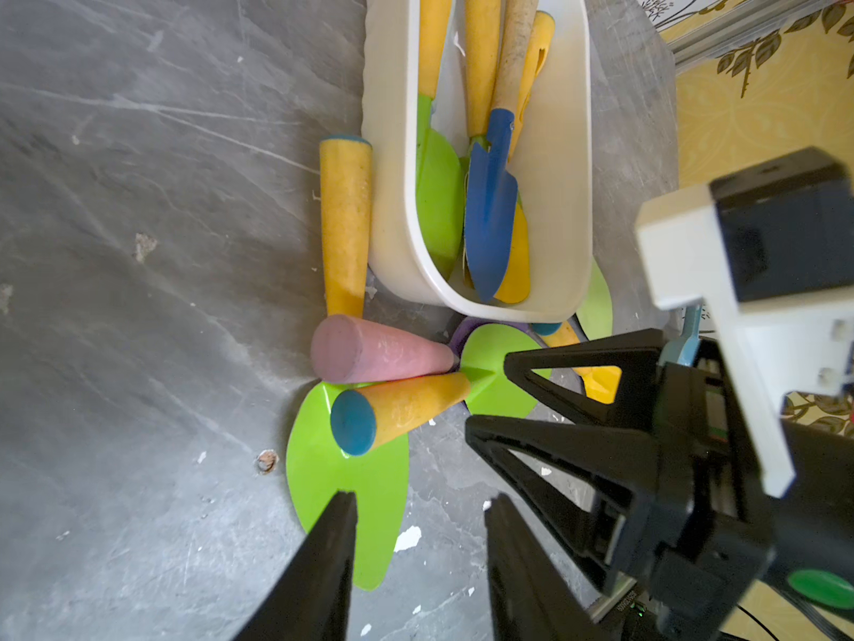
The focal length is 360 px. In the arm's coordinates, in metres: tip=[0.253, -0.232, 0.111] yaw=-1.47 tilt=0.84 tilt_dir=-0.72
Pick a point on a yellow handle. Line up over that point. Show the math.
Yellow handle: at (435, 30)
Spot straight below the gripper: (278, 432)
Offset right in the picture ≈ 0.073 m
Offset up in the picture ≈ 0.210 m
Picture right, in the arm's axes = (cos(yaw), sin(yaw)) = (cos(-1.47), sin(-1.47)) = (0.101, -0.995)
Picture up, in the arm's axes = (-sin(yaw), cos(yaw)) = (0.995, 0.101)
Move = offset right × picture right + offset up × picture up = 0.073 × (0.101, -0.995) + 0.210 × (0.995, 0.101) = (0.216, -0.051) m
Goal = tip + move = (0.253, -0.232) + (0.216, -0.051) = (0.469, -0.283) m
Distance to move = √(0.216² + (-0.051)²) = 0.222 m
Lined up before moving (within 0.02 m)? 0.222 ≥ 0.02, so no
